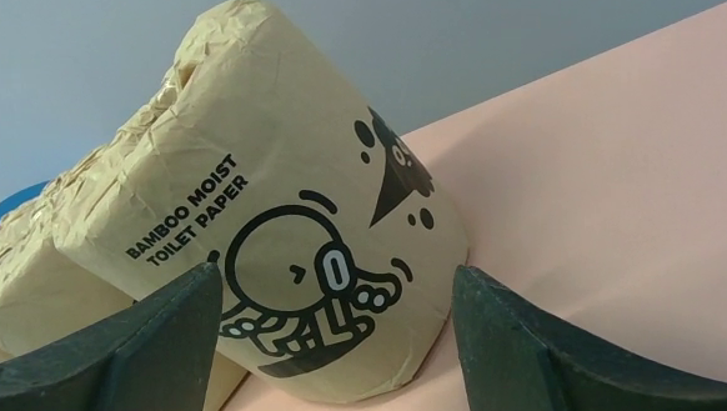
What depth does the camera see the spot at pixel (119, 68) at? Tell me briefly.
Somewhere near 409 mm.

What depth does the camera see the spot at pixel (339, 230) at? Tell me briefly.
Somewhere near 161 mm.

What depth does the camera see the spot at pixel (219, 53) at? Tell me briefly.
Somewhere near 151 mm.

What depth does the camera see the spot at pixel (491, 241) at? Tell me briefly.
Somewhere near 203 mm.

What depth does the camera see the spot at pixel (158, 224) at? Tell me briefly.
Somewhere near 145 mm.

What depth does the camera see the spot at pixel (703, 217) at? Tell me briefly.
Somewhere near 150 mm.

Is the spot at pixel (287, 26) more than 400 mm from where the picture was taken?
no

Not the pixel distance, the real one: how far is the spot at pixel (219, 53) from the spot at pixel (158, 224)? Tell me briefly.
About 51 mm apart.

